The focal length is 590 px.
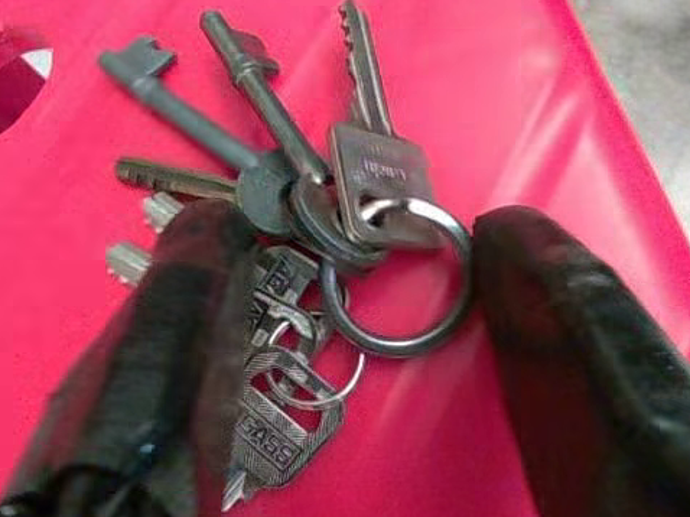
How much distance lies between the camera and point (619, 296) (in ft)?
0.22

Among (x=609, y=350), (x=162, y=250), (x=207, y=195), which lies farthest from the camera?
(x=207, y=195)

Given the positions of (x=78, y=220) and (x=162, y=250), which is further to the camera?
(x=78, y=220)

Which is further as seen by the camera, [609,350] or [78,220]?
[78,220]

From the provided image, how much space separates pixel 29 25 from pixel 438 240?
104 mm

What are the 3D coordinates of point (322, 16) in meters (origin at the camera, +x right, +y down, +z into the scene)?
(-0.005, -0.052, 0.122)

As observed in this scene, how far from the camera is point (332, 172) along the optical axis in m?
0.10

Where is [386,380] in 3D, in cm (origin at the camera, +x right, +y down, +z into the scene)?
(0.7, 2.1, 10.1)

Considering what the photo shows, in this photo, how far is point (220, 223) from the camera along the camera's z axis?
3.47 inches

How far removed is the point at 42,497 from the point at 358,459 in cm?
4.7

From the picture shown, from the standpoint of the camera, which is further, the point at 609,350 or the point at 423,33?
the point at 423,33

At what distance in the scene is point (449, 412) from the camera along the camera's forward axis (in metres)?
0.09

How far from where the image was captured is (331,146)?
10.1 centimetres

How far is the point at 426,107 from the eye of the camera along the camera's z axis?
11.9cm

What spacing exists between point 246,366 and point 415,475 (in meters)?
0.03

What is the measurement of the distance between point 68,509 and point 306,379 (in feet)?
0.15

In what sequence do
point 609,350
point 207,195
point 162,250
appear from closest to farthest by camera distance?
1. point 609,350
2. point 162,250
3. point 207,195

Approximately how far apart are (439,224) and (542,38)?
0.129ft

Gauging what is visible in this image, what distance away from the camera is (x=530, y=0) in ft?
0.35

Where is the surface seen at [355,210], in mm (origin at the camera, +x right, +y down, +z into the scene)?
(2, -8, 99)

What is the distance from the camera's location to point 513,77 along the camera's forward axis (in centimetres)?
11.2

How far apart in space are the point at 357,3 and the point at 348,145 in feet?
0.13

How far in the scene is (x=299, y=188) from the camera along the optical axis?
0.320ft
